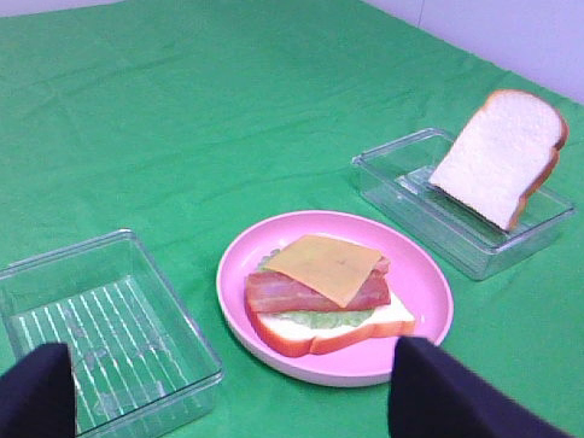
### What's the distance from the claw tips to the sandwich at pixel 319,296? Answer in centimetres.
Approximately 41.1 cm

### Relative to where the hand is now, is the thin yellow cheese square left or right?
Right

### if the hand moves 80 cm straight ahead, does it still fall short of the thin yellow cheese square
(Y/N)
N

